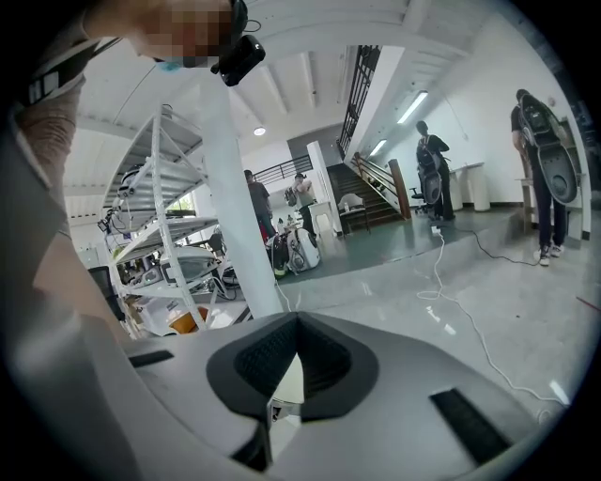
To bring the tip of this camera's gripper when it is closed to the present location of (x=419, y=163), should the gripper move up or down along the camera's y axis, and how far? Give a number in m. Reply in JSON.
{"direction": "up", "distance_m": 1.137}

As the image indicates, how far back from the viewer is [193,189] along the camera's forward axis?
1.10 m

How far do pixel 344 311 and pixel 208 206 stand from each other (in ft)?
22.73

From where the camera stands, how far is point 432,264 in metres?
0.89

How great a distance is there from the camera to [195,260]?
0.78 m

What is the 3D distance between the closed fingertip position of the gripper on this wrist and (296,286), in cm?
104.8

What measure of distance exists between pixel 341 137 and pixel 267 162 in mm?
3292

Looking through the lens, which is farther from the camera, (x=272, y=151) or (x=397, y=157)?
(x=272, y=151)

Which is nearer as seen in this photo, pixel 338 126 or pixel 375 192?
pixel 375 192

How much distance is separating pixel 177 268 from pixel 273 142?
22.227 feet

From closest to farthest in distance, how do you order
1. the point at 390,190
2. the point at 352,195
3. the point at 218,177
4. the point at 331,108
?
the point at 218,177 < the point at 352,195 < the point at 390,190 < the point at 331,108

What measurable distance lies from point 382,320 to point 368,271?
360 mm

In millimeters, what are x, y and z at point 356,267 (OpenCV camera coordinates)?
(438, 223, 1069)

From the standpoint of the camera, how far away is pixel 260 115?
4524mm

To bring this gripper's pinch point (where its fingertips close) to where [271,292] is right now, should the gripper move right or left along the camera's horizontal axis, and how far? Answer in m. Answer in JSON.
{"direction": "left", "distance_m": 0.234}

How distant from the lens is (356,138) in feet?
10.86

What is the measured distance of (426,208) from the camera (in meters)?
2.56

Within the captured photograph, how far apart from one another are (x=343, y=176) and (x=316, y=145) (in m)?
2.30

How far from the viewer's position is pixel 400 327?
2.143 feet

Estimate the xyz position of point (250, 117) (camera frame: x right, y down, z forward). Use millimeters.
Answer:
(-1949, -4652, 4277)

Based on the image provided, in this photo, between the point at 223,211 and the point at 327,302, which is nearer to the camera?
the point at 223,211

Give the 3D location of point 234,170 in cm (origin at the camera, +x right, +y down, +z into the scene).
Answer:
(-51.4, -52.9, 97.0)

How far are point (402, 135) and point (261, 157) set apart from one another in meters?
5.45

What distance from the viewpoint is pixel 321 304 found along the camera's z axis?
1086 mm

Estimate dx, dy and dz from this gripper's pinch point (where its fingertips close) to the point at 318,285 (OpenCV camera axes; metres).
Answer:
(0.145, 0.305, 0.962)

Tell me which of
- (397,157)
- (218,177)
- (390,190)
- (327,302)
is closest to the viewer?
(218,177)

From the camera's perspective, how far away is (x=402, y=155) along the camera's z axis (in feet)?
9.99
